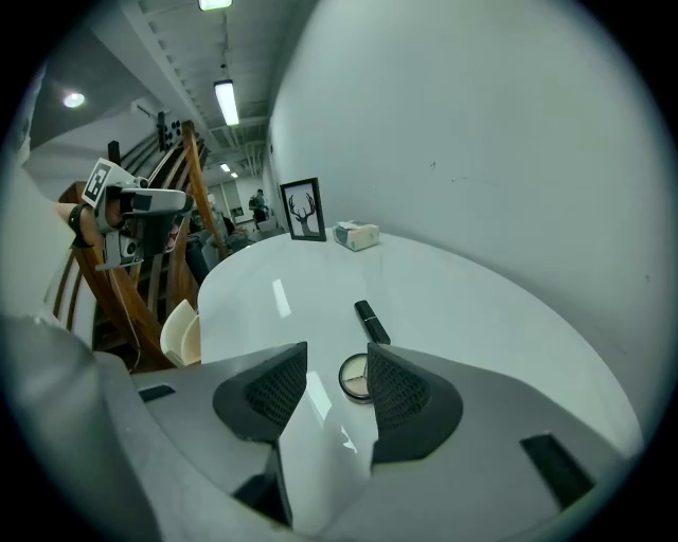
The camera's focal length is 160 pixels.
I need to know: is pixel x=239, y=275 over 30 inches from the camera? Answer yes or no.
No.
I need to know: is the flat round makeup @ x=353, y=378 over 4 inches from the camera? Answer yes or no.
Yes.
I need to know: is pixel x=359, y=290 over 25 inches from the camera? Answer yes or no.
No.
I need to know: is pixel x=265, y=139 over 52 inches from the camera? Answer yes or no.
Yes.
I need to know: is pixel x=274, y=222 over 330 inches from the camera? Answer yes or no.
No.
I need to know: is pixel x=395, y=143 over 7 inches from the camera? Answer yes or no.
Yes.
